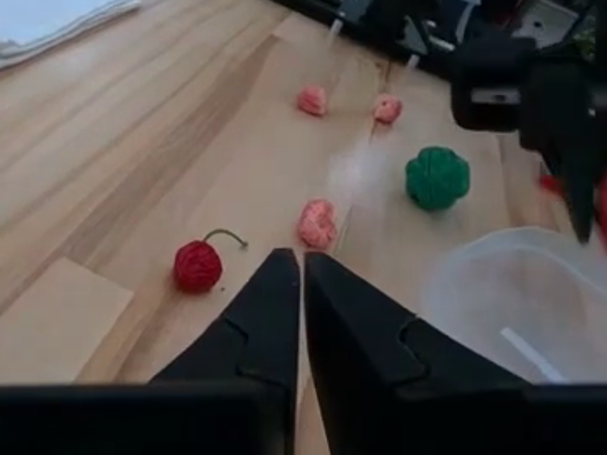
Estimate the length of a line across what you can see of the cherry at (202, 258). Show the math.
True span ≈ 2.4 cm
Opposite edges: (186, 245), (221, 273)
Span in pixels = √((221 − 186)² + (273 − 245)²) = 45 px
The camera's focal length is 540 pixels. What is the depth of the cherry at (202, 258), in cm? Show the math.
Depth = focal length × true span / span in pixels = 540 × 2.4 / 45 = 28.8 cm
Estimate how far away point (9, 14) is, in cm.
42.1
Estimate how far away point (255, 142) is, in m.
0.423
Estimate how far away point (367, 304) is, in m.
0.080
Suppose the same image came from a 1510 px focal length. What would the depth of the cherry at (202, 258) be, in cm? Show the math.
Depth = focal length × true span / span in pixels = 1510 × 2.4 / 45 = 80.5 cm
